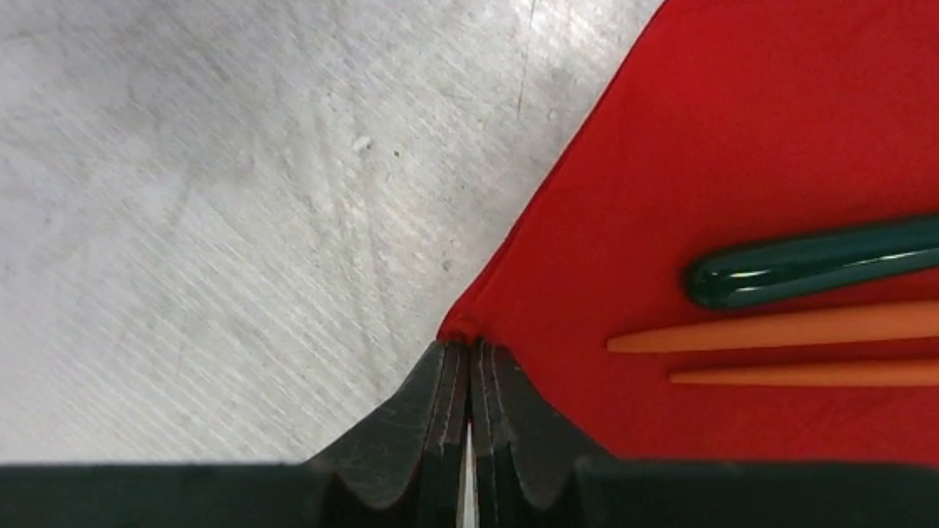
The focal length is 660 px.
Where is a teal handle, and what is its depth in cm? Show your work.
Pixel: (755, 274)
Endpoints: (844, 228), (855, 282)
Span in pixels = √((855 − 844)² + (282 − 228)²) = 55 px
Actual span ≈ 1.3 cm
Distance from the camera = focal length × actual span / span in pixels = 660 × 1.3 / 55 = 15.6 cm
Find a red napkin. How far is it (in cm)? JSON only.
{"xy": [819, 81], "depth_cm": 15.1}
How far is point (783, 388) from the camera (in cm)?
16.3
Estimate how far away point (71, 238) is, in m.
0.190
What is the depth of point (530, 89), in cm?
16.2
